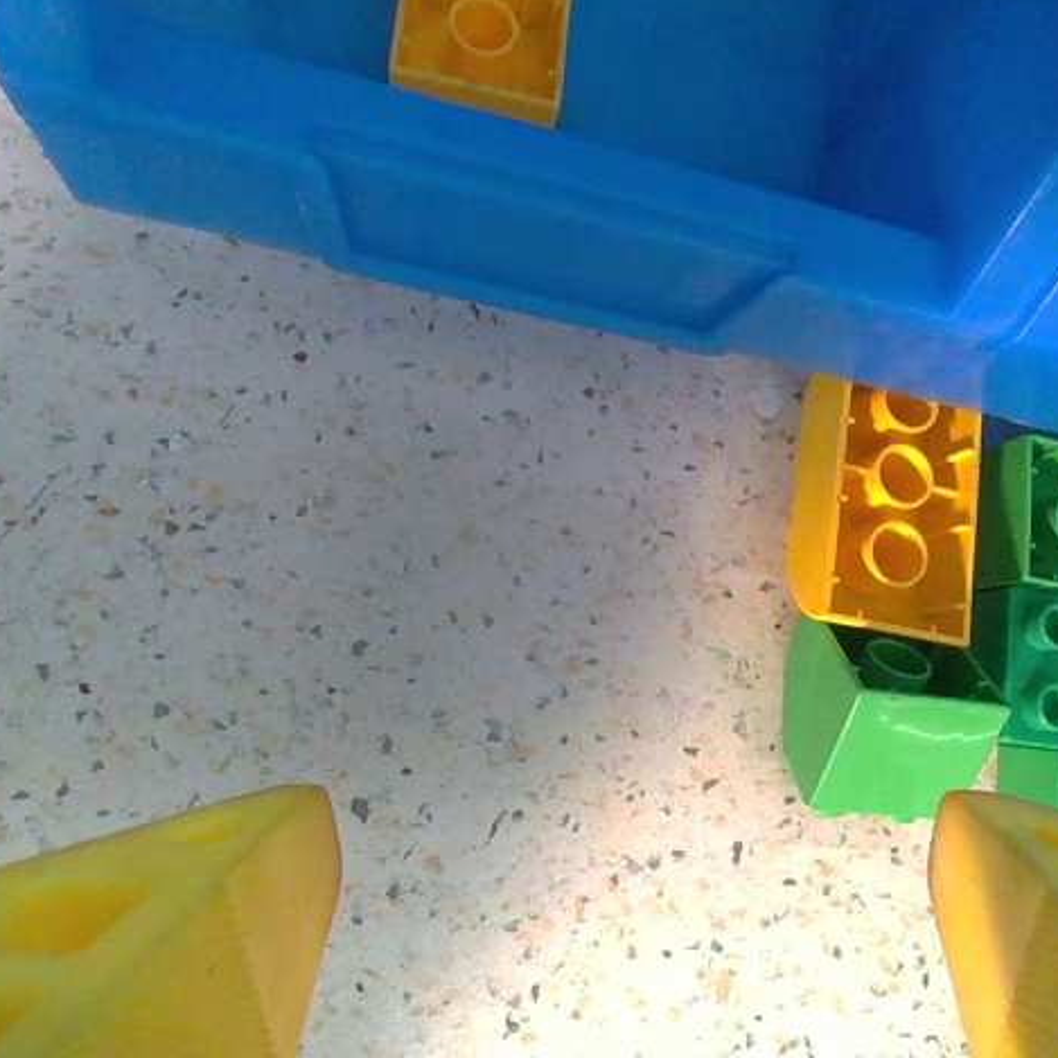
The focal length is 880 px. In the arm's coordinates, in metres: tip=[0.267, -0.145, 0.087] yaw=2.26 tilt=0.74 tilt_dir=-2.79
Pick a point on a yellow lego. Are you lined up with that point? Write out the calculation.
Yellow lego: pixel (889, 506)
Going straight down, the gripper lands at: (514, 780)
Error right in the image ≈ 0.068 m
Error up in the image ≈ 0.053 m
Image right, in the arm's axes = (cos(yaw), sin(yaw)) = (cos(2.26), sin(2.26)) = (-0.636, 0.772)
Image up, in the arm's axes = (-sin(yaw), cos(yaw)) = (-0.772, -0.636)
Move = error right · image right + error up · image up = 0.068 · (-0.636, 0.772) + 0.053 · (-0.772, -0.636) = (-0.084, 0.019) m
Target = tip + move = (0.267, -0.145) + (-0.084, 0.019) = (0.183, -0.126) m
Distance to move = √((-0.084)² + 0.019²) = 0.086 m
Lined up (within 0.02 m)? 0.086 ≥ 0.02, so no
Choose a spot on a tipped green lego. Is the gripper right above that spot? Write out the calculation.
Tipped green lego: pixel (892, 732)
Going straight down, the gripper lands at: (514, 780)
Error right in the image ≈ 0.063 m
Error up in the image ≈ 0.010 m
Image right, in the arm's axes = (cos(yaw), sin(yaw)) = (cos(2.26), sin(2.26)) = (-0.636, 0.772)
Image up, in the arm's axes = (-sin(yaw), cos(yaw)) = (-0.772, -0.636)
Move = error right · image right + error up · image up = 0.063 · (-0.636, 0.772) + 0.010 · (-0.772, -0.636) = (-0.048, 0.042) m
Target = tip + move = (0.267, -0.145) + (-0.048, 0.042) = (0.219, -0.103) m
Distance to move = √((-0.048)² + 0.042²) = 0.064 m
Lined up (within 0.02 m)? 0.064 ≥ 0.02, so no
